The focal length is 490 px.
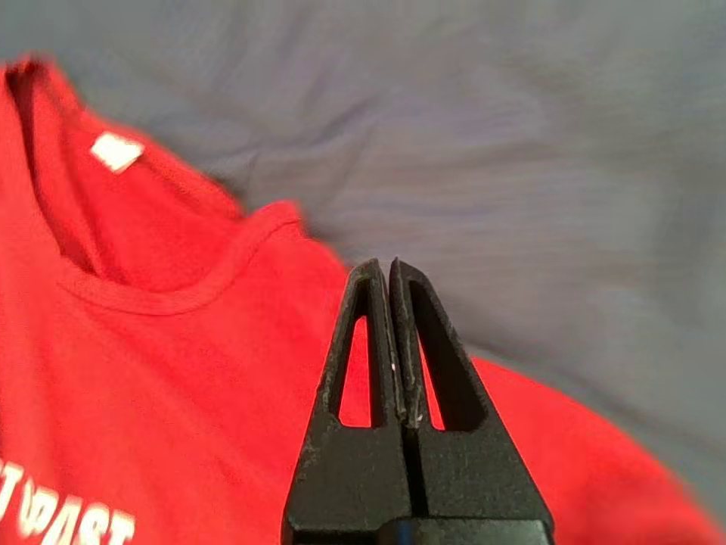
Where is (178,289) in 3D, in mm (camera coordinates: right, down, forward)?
(-106, 10, 276)

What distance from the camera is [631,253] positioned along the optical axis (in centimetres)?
28.1

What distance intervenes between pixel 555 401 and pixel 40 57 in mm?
397

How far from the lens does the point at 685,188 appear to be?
28.7 cm

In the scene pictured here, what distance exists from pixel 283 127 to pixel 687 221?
246 millimetres

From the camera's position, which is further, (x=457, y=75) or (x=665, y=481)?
(x=457, y=75)

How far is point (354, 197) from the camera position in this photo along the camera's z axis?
0.293m

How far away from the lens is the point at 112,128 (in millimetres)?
313

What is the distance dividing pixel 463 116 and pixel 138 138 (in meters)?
0.207

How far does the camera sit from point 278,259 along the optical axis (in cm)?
26.3

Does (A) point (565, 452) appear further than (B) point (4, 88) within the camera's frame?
No

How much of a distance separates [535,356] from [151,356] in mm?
210

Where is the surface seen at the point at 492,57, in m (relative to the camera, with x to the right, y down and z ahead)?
(0.084, -0.139, 0.317)

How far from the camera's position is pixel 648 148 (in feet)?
0.965

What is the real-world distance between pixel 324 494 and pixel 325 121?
0.271m

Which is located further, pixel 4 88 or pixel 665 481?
pixel 4 88

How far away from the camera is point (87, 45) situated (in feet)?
1.099

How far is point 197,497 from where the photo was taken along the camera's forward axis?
0.246 metres

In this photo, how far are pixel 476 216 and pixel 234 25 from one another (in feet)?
0.694

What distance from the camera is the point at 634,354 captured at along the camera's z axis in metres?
0.265

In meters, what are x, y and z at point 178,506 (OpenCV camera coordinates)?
(-0.095, 0.120, 0.245)
